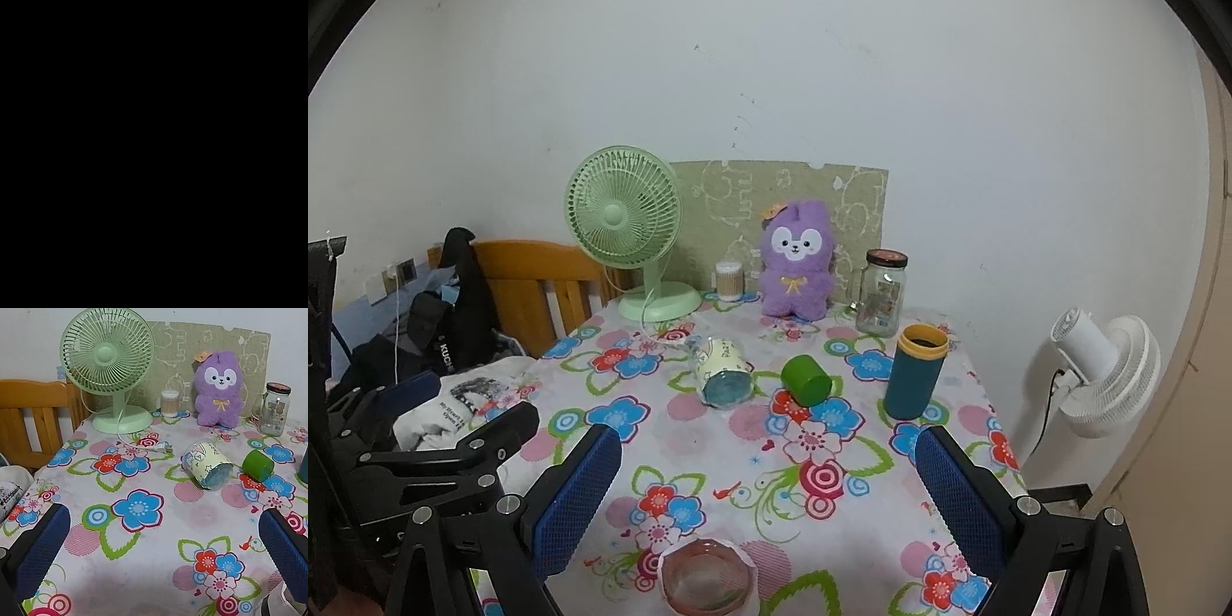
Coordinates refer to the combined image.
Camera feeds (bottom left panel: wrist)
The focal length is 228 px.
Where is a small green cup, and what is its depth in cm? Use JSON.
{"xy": [257, 465], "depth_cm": 40.2}
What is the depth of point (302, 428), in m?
0.65
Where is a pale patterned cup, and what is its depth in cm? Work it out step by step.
Location: (206, 465)
Endpoints: (188, 448), (225, 483)
Span in the image = √((225 − 188)² + (483 − 448)²) = 51 px
True span ≈ 9.2 cm
Depth = focal length × true span ÷ span in the image = 228 × 9.2 ÷ 51 = 41.1 cm
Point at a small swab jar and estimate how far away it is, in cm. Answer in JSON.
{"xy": [169, 403], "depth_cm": 67.4}
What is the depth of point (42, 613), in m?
0.18
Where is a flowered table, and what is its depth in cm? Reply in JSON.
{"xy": [145, 556], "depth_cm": 27.4}
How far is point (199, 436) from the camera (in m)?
0.58
